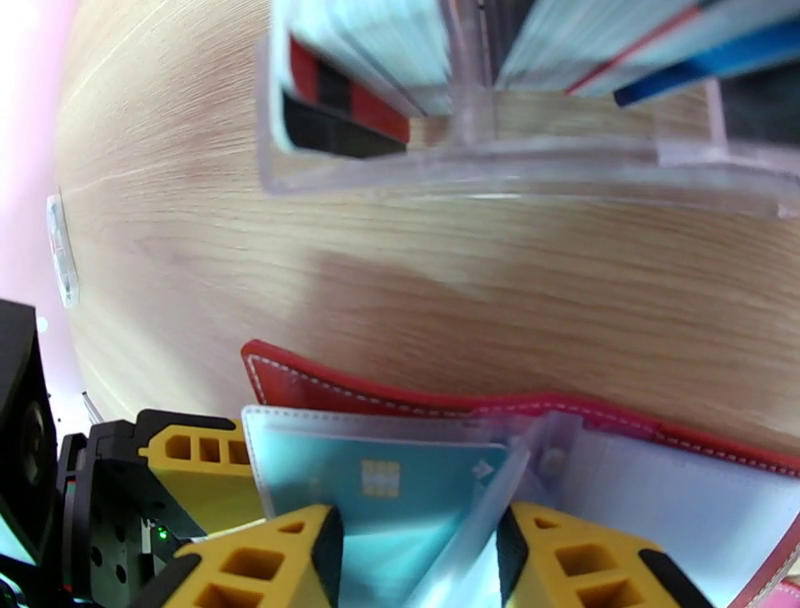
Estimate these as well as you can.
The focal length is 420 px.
Query: How far left or right should I steer the arm to line up with the card holder at (x=715, y=499)? No need to be exact.
Result: 6 centimeters to the right.
